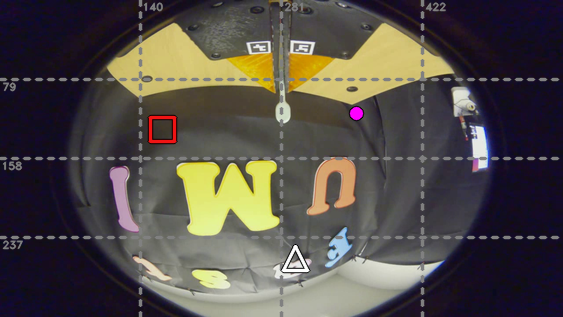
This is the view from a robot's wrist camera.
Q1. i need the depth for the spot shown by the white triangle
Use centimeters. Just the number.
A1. 56.1

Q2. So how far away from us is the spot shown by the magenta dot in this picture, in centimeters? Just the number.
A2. 71.6

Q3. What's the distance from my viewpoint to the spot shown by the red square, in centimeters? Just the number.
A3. 35.8

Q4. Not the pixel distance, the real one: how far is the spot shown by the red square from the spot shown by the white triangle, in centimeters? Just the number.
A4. 89.9

